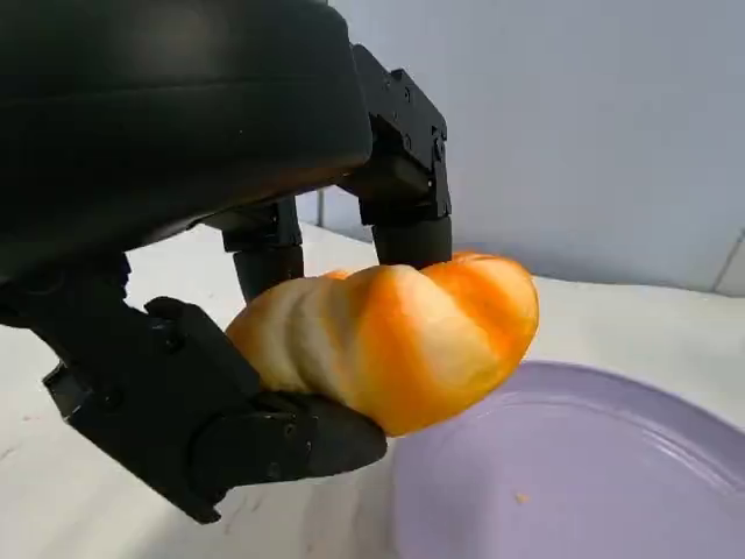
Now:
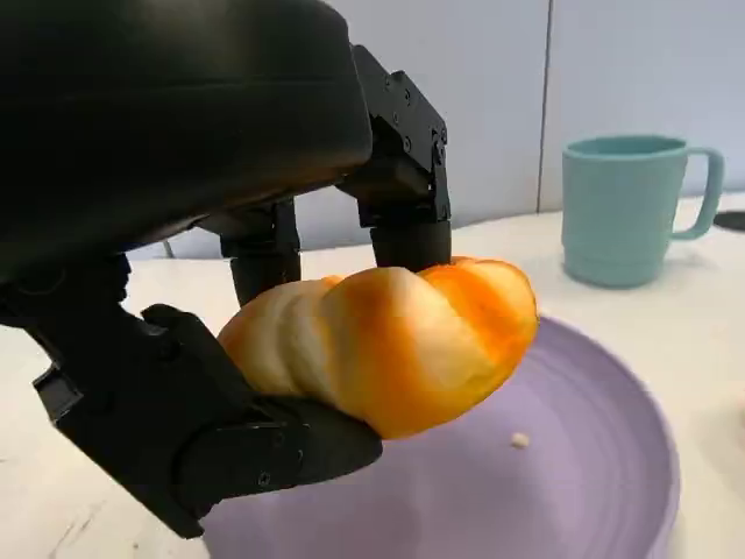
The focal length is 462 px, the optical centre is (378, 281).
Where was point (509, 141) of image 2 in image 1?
[715, 213]
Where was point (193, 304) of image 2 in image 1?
hidden
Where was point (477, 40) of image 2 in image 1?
[728, 98]
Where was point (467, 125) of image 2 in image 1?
[675, 184]
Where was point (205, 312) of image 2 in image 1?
hidden
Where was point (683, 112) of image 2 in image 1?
out of view
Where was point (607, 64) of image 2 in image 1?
out of view
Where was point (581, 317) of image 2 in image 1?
out of view
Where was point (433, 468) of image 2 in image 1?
out of view
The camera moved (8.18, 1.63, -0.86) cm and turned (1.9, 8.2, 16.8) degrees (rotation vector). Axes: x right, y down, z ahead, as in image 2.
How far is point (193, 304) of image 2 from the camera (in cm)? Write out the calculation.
Match in image 1: hidden, so can't triangulate
Depth ≈ 38.3 cm
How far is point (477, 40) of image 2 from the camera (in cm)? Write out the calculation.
Match in image 1: (728, 98)
Lens distortion: small
Without the rotation = (728, 98) rotated by (-1.9, -8.2, -16.8) degrees = (573, 54)
Disparity in x = 573 - 477 = 96 px
Pixels from centre = 573 - 378 = 195 px
Depth = (focal length * move right - pixels from centre * move ahead) / disparity = (462 * 8.18 - 195 * (-0.86)) / 96 = (3779.16 - (-167.7)) / 96 = 3946.86 / 96 = 41.1 cm
